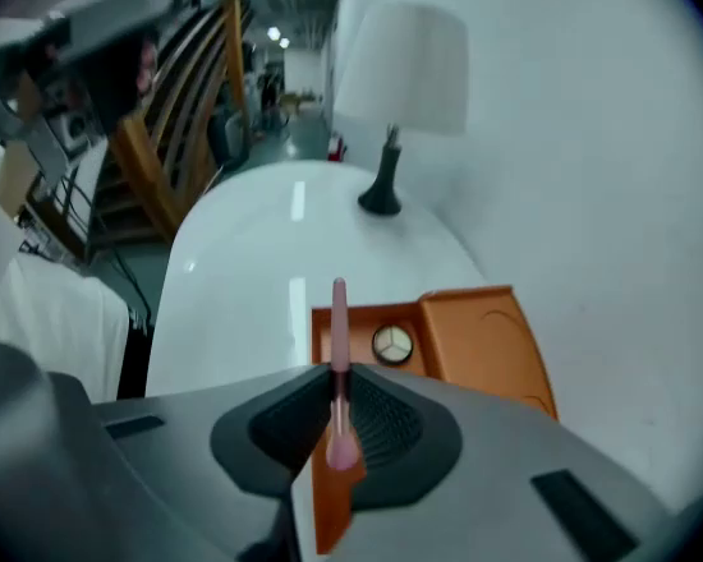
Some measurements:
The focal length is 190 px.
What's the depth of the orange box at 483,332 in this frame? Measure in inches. The camera is 7.5 inches from the orange box at 483,332.
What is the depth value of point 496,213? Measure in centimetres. Roughly 27.8 centimetres from the viewpoint.
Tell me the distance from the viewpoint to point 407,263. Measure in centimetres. 32.7 centimetres, roughly.
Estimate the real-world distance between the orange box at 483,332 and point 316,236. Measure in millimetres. Around 292 millimetres, point to point.
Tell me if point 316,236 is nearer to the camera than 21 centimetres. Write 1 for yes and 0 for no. 0
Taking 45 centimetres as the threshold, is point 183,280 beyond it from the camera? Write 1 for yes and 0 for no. 0
